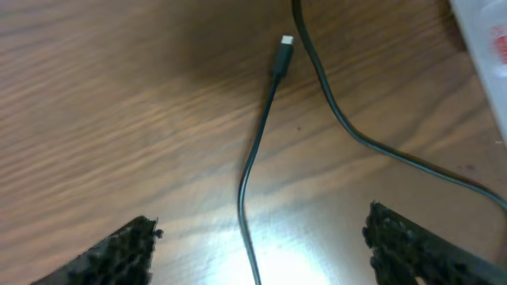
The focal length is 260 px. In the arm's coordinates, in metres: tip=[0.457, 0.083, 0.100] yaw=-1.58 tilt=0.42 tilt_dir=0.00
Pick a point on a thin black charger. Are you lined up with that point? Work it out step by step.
Thin black charger: at (253, 161)
Going straight down, the gripper lands at: (251, 182)
Error right in the picture ~ 0.001 m
Error up in the picture ~ 0.018 m
Picture right, in the arm's axes = (cos(yaw), sin(yaw)) = (cos(-1.58), sin(-1.58)) = (-0.009, -1.000)
Picture up, in the arm's axes = (-sin(yaw), cos(yaw)) = (1.000, -0.009)
Move = error right * picture right + error up * picture up = 0.001 * (-0.009, -1.000) + 0.018 * (1.000, -0.009) = (0.018, -0.001) m
New position = tip + move = (0.457, 0.083) + (0.018, -0.001) = (0.475, 0.082) m
Distance to move = sqrt(0.018**2 + (-0.001)**2) = 0.018 m
Lined up (within 0.02 m)? 0.018 < 0.02, so yes
